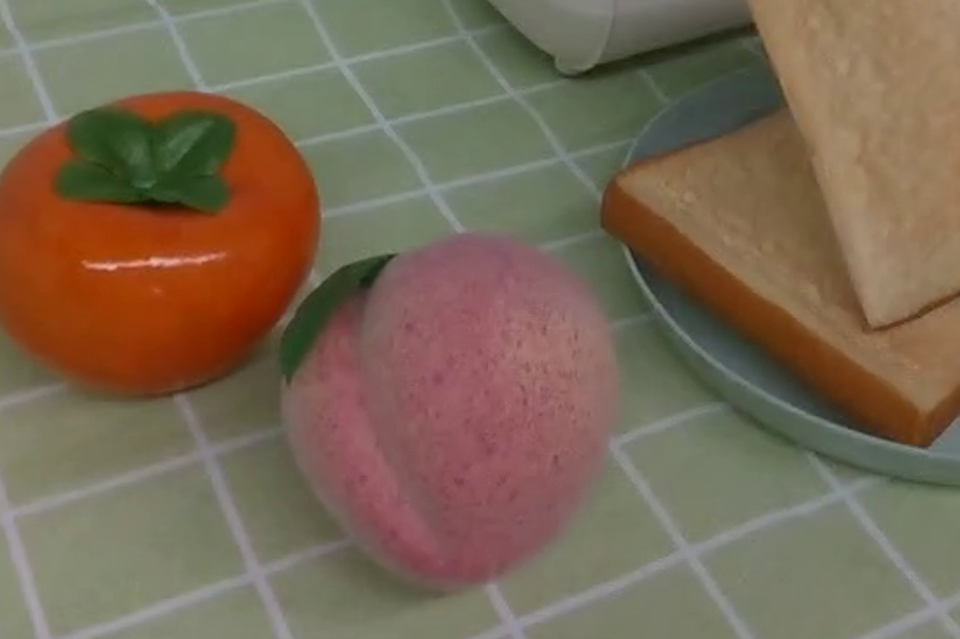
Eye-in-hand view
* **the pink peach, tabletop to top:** 2.9 inches
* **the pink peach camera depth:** 13.5 inches
